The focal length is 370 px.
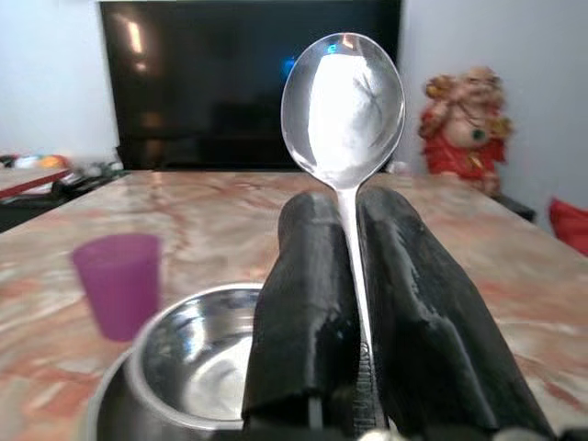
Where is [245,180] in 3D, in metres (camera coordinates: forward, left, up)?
(0.938, 0.118, 0.089)

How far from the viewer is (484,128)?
1319 mm

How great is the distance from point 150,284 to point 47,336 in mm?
120

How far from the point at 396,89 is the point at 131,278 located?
0.273 meters

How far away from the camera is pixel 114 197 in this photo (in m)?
0.808

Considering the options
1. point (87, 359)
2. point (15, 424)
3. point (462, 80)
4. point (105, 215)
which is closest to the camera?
point (15, 424)

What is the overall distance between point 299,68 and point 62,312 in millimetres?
386

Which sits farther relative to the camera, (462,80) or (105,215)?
(462,80)

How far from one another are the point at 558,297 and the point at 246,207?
514 millimetres

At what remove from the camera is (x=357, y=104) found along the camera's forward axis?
11.9cm

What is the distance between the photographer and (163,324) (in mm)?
281

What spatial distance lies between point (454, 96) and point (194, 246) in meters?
1.177

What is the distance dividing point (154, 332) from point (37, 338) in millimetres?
159

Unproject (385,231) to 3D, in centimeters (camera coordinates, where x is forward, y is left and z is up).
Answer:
(7.5, -1.9, -0.3)

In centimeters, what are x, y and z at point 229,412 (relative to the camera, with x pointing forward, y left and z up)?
(24.7, 4.2, -13.3)

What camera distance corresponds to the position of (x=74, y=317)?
37.7cm

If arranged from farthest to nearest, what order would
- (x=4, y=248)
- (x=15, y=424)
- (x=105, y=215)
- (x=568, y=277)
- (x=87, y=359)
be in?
(x=105, y=215) > (x=4, y=248) > (x=568, y=277) > (x=87, y=359) > (x=15, y=424)

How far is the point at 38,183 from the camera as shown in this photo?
3.122 ft

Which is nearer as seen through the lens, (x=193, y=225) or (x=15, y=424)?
(x=15, y=424)

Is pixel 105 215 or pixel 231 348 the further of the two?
pixel 105 215

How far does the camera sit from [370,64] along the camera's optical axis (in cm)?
12.0

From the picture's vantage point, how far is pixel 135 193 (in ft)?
2.751

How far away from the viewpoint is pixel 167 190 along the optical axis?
0.852m
